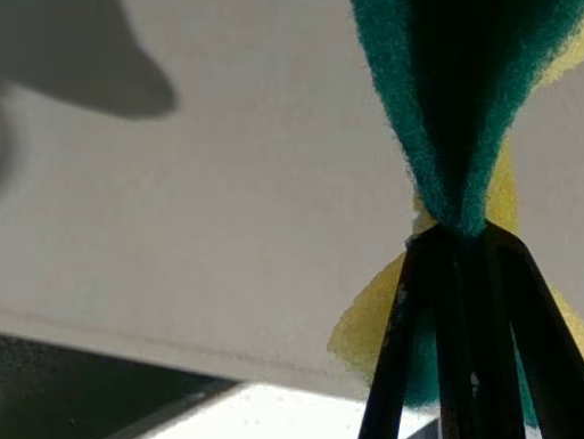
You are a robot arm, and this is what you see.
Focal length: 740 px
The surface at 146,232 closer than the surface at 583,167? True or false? False.
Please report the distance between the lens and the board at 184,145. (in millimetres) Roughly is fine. 270 millimeters.
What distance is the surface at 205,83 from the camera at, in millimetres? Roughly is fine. 264 millimeters.
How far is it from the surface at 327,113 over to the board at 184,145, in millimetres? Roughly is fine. 53 millimeters.
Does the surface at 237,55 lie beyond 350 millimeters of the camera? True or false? False.
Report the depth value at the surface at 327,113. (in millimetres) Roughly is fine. 250 millimeters.
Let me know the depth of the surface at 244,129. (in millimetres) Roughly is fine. 262 millimeters.
